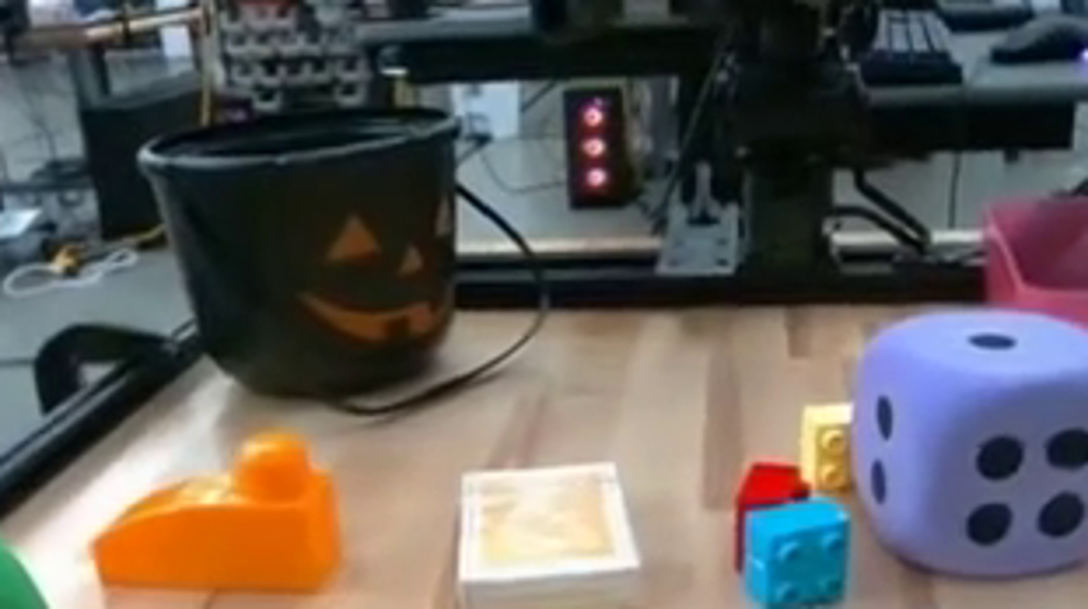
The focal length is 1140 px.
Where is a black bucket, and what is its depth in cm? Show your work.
Position in the image: (299, 197)
Edge pixels: (176, 253), (453, 253)
Size in pixels = 453 − 176 = 277 px
Actual size ≈ 14.5 cm
Depth = focal length × actual size / size in pixels = 1140 × 14.5 / 277 = 59.7 cm
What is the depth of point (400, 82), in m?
1.268
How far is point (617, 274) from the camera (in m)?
0.733
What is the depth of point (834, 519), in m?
0.395
